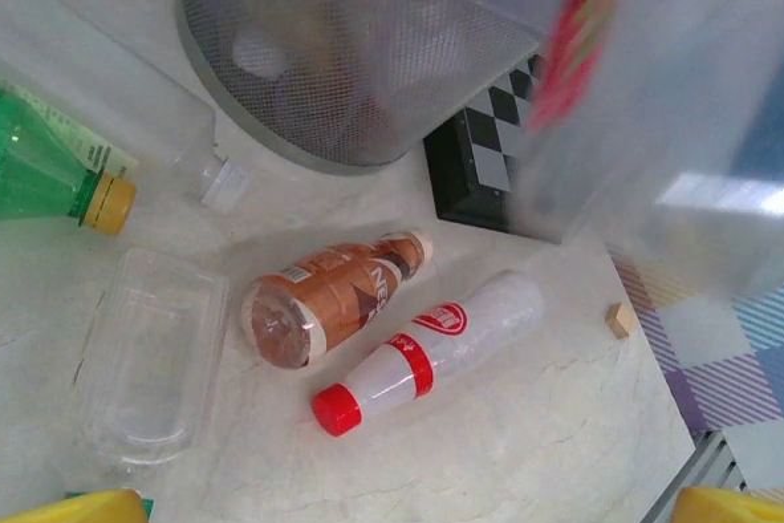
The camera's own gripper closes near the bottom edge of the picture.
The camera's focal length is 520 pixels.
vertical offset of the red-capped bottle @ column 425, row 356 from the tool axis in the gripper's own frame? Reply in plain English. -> The gripper should go 102 mm down.
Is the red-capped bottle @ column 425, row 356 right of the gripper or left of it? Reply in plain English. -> Confirmed: right.
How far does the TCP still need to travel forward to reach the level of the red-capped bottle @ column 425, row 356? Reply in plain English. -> Roughly 234 mm.
